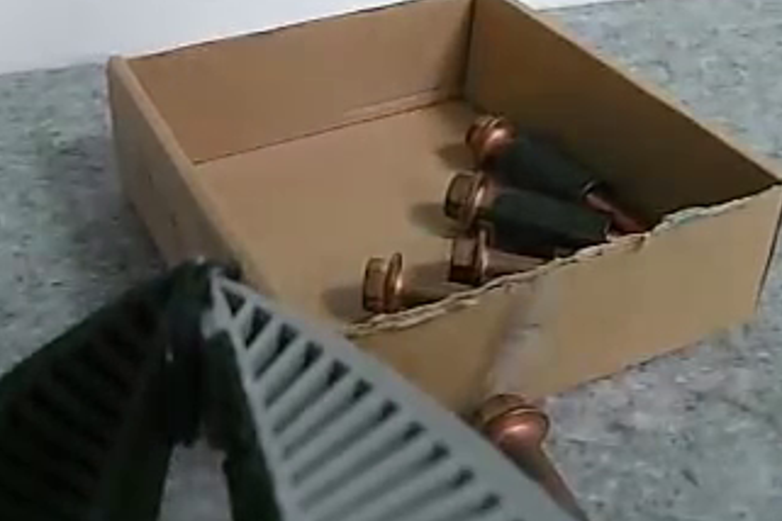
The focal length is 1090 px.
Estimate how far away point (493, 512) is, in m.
0.089
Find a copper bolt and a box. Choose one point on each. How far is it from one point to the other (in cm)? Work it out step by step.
Copper bolt: pixel (517, 424), depth: about 27.2 cm
Box: pixel (291, 154), depth: about 40.6 cm
Offset across the image: about 8.2 cm
Depth offset = 40.6 - 27.2 = 13.4 cm
Straight-line distance = sqrt(offset across the image^2 + depth offset^2) = sqrt(8.2^2 + 13.4^2) = 15.7 cm
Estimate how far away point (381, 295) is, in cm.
31.8
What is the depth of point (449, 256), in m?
0.350
